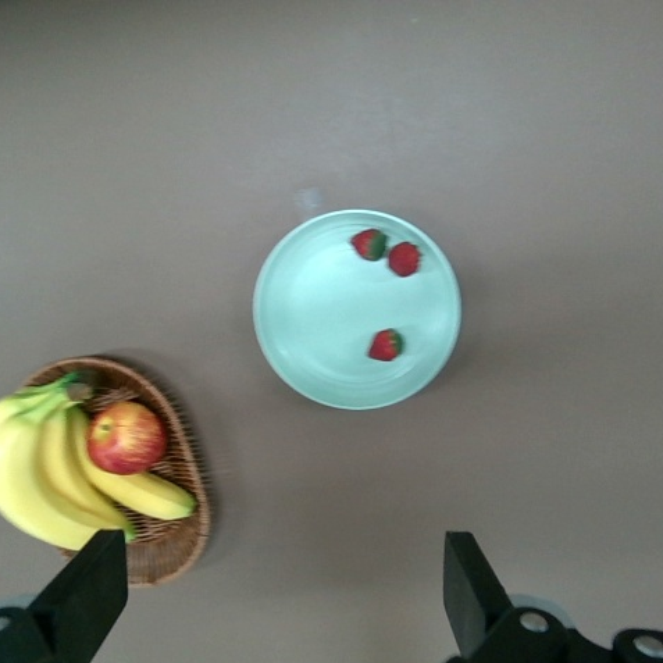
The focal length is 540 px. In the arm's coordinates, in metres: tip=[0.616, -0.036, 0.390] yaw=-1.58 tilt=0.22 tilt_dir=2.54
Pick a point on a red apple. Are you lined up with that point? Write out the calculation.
Red apple: at (128, 435)
Where the gripper would land: (359, 297)
Gap right in the image ~ -0.226 m
Gap up in the image ~ -0.128 m
Image right, in the arm's axes = (cos(yaw), sin(yaw)) = (cos(-1.58), sin(-1.58)) = (-0.009, -1.000)
Image up, in the arm's axes = (-sin(yaw), cos(yaw)) = (1.000, -0.009)
Move = gap right * image right + gap up * image up = -0.226 * (-0.009, -1.000) + (-0.128) * (1.000, -0.009) = (-0.126, 0.227) m
New position = tip + move = (0.616, -0.036) + (-0.126, 0.227) = (0.490, 0.191) m
Length of the move = sqrt((-0.126)**2 + 0.227**2) = 0.260 m
Lined up (within 0.02 m)? 0.260 >= 0.02, so no
